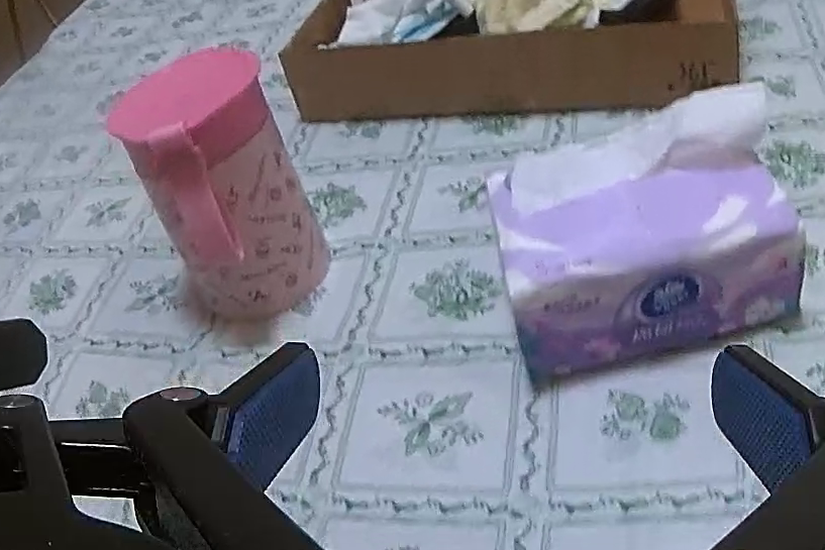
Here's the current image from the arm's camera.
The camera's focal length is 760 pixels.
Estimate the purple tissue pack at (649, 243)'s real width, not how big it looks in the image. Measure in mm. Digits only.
132

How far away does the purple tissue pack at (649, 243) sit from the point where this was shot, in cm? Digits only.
31.7

